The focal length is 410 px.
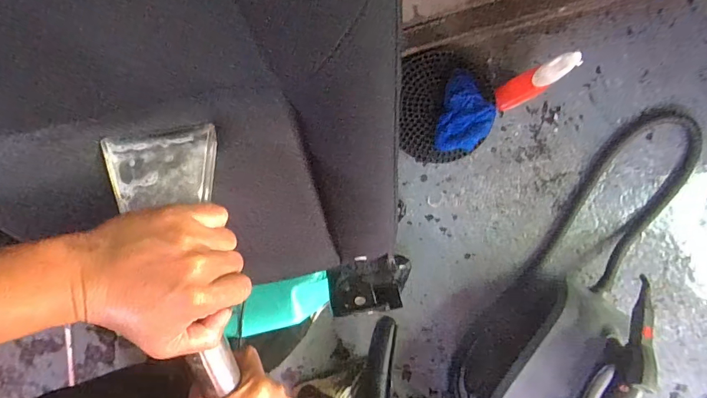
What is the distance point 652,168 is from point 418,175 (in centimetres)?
54.5

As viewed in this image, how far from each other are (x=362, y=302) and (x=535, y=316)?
0.485 meters

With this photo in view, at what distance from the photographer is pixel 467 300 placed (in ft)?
3.521

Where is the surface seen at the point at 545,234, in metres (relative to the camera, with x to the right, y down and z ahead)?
(0.486, 0.090, 1.033)

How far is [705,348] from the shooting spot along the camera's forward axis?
39.09 inches

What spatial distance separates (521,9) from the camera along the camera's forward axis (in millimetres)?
929

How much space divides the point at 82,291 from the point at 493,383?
84.8 centimetres

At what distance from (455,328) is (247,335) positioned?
60.9 centimetres

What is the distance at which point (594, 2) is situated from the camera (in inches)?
36.41

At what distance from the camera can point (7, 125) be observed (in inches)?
13.23

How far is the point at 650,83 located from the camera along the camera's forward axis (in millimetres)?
964

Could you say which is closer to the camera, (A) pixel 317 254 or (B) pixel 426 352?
(A) pixel 317 254

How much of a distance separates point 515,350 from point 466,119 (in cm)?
53.9

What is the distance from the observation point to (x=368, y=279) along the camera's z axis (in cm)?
68.2

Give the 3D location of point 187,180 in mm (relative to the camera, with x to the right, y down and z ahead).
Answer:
(-136, -15, 336)

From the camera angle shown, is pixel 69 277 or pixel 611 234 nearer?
pixel 69 277

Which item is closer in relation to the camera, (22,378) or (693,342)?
(693,342)

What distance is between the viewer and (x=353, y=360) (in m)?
1.105

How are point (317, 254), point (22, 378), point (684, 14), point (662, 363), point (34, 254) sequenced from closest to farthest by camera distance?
point (34, 254) < point (317, 254) < point (684, 14) < point (662, 363) < point (22, 378)

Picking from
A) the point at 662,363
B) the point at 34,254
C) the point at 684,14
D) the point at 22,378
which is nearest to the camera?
the point at 34,254

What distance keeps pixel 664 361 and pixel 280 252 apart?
40.89 inches

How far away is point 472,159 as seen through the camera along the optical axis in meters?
1.013

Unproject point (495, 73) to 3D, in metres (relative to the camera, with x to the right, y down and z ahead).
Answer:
(0.348, -0.309, 1.005)
